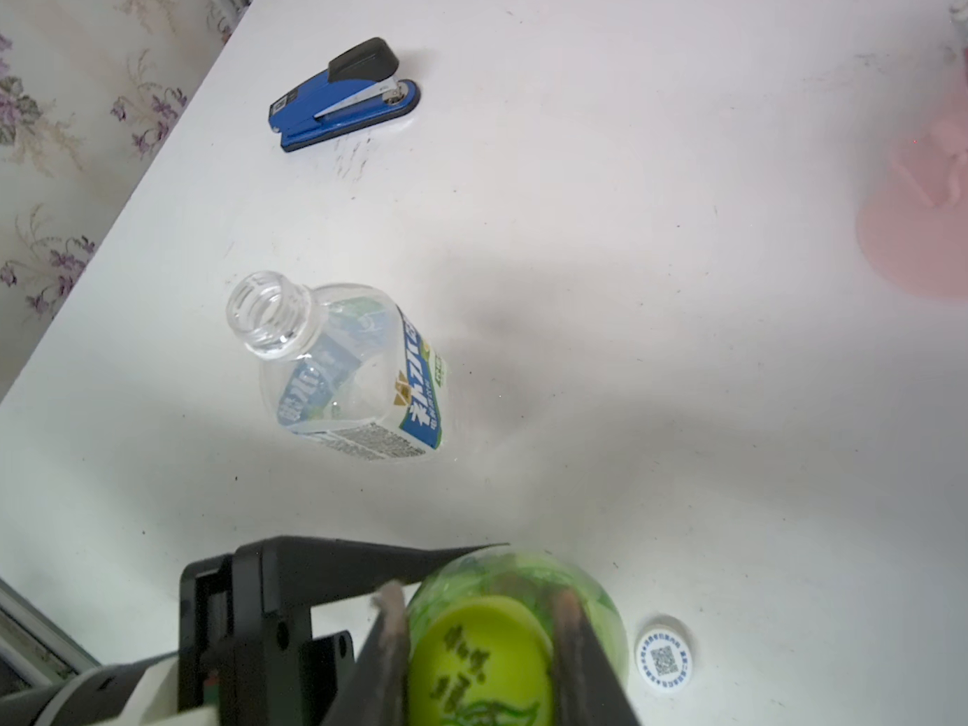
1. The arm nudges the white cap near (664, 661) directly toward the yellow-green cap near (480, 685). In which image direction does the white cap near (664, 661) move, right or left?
left
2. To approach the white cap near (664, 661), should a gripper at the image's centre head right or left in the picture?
right
